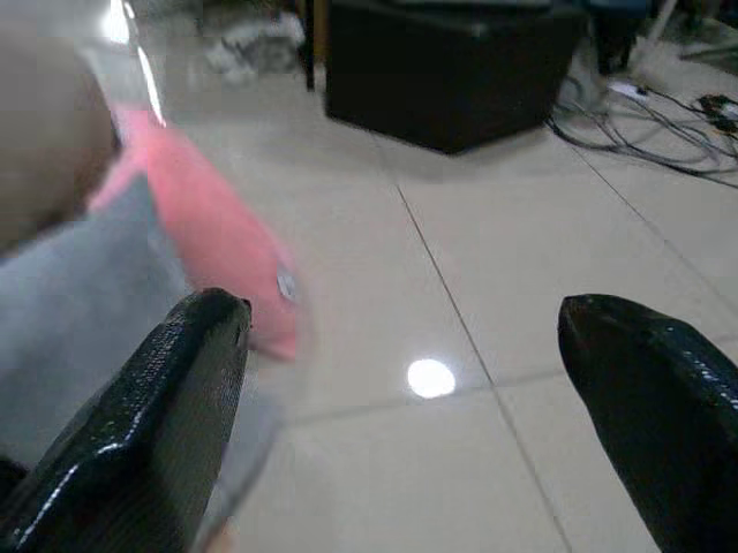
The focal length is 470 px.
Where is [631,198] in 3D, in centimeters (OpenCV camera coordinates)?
(61.0, -17.4, 107.9)

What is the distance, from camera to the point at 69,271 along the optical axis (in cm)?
37.4

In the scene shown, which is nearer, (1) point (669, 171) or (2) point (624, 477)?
(2) point (624, 477)

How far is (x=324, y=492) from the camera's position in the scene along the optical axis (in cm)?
60.4

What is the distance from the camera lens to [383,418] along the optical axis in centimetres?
68.0

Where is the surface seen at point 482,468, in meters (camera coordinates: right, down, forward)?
(0.157, 0.269, 0.643)

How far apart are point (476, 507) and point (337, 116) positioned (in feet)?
3.143

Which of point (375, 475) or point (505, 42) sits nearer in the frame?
point (375, 475)

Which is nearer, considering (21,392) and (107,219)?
(21,392)

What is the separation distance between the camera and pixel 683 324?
78 millimetres

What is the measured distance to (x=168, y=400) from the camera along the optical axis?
6.2 centimetres

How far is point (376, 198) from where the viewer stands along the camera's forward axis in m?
1.006

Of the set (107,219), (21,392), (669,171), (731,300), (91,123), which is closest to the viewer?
(21,392)

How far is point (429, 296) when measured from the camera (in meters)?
0.845

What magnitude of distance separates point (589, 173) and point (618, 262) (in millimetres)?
310

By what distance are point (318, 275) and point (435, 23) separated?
0.569 metres

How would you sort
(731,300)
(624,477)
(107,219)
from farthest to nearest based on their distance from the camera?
(731,300) → (107,219) → (624,477)

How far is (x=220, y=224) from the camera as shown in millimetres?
616

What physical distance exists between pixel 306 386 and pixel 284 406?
45 millimetres

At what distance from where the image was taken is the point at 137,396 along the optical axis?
6.1 centimetres

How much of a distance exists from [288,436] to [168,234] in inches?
12.50

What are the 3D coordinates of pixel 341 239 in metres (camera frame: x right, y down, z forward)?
(-0.053, -0.067, 0.917)

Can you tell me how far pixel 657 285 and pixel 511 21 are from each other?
2.011 feet
